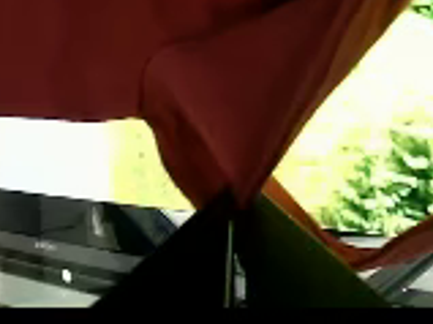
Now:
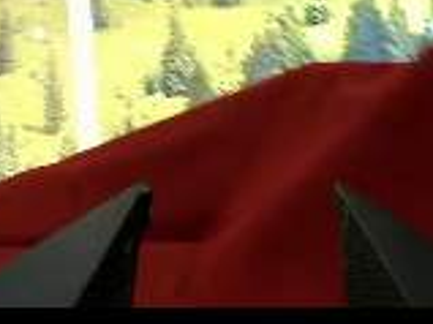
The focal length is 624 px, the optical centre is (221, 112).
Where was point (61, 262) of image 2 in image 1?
on the gripper
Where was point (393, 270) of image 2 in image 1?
on the gripper
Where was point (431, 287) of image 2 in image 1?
on the gripper
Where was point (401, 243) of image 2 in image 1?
on the gripper
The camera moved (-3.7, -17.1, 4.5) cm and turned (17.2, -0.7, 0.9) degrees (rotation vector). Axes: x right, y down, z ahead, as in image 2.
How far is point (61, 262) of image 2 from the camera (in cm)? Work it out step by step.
In image 1: it moves with the camera, so can't triangulate
Depth ~ 11.7 cm
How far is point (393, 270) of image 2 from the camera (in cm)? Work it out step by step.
In image 1: it moves with the camera, so can't triangulate
Depth ~ 11.7 cm
